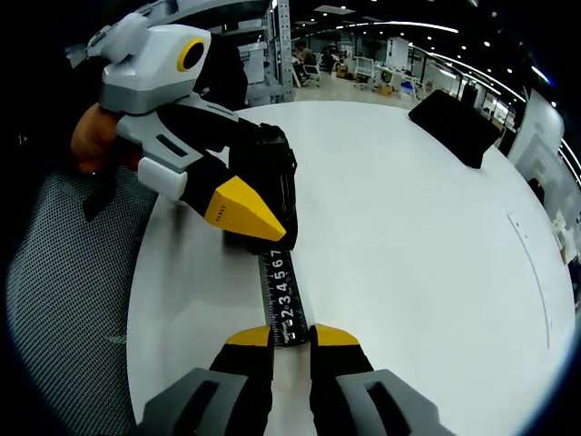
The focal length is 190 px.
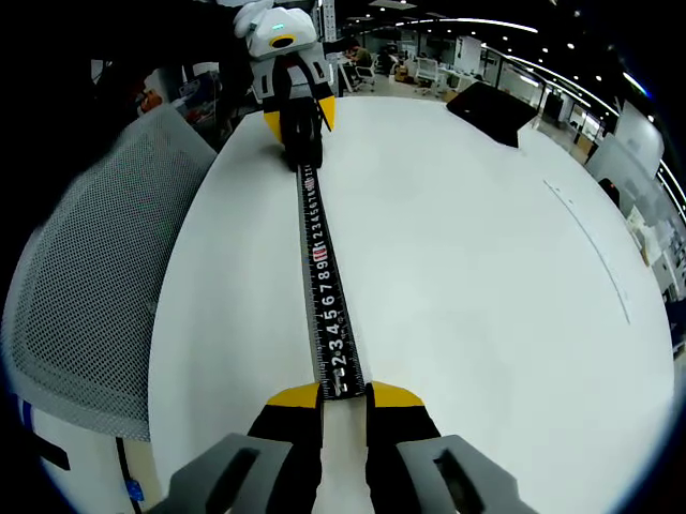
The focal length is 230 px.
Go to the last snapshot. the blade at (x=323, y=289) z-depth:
157 mm
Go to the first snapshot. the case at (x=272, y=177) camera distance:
131 mm
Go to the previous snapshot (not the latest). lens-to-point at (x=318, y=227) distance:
182 mm
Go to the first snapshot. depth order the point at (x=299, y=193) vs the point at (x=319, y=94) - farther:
the point at (x=319, y=94)
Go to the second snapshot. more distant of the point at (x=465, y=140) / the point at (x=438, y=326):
the point at (x=465, y=140)
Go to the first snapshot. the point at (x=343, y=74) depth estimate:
3175 mm
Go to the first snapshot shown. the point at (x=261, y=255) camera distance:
157 mm
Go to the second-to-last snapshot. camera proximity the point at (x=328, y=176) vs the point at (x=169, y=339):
the point at (x=169, y=339)
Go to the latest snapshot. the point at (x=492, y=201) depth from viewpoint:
223 mm
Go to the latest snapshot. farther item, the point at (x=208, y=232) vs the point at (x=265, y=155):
the point at (x=265, y=155)
